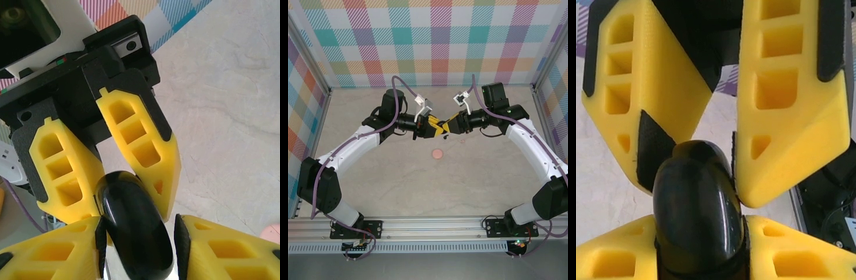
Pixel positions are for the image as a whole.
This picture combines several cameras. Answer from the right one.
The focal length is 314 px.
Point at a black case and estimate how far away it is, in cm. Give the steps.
Pixel: (694, 187)
Edge pixels: (655, 226), (745, 222)
Apparent size = √((745 − 655)² + (226 − 222)²) = 90 px
Physical size ≈ 2.1 cm
Distance = focal length × physical size ÷ apparent size = 314 × 2.1 ÷ 90 = 7.3 cm
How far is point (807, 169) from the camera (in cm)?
8.4
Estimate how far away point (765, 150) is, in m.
0.076
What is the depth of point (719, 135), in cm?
57.2
